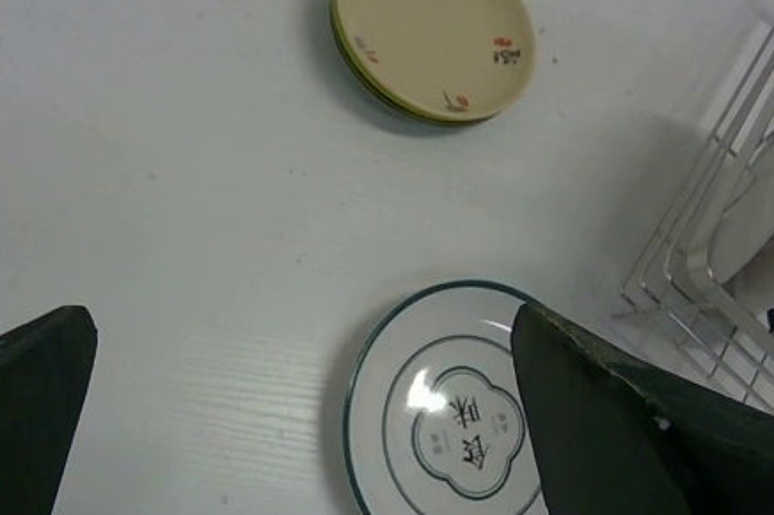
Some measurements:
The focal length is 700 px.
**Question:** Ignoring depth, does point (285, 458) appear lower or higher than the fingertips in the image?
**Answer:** lower

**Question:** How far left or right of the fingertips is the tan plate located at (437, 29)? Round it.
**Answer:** right: 3 inches

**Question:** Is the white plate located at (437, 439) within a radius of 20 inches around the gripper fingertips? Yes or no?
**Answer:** yes

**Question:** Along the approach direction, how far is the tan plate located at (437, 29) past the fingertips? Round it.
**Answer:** about 13 inches

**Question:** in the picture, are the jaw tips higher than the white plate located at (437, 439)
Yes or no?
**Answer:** yes

